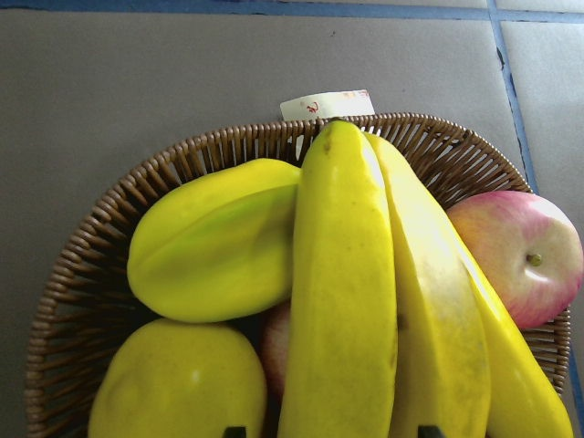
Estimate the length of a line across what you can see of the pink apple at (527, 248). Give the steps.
True size ≈ 7.4 cm
Edge pixels: (492, 192), (565, 307)
Size in the image = √((565 - 492)² + (307 - 192)²) = 136 px
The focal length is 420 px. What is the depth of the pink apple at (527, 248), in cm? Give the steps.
Distance = focal length × true size / size in the image = 420 × 7.4 / 136 = 22.9 cm
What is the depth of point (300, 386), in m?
0.14
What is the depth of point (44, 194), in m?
0.21
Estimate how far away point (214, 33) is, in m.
0.26
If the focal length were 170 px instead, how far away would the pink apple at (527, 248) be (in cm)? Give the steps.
Distance = focal length × true size / size in the image = 170 × 7.4 / 136 = 9.2 cm
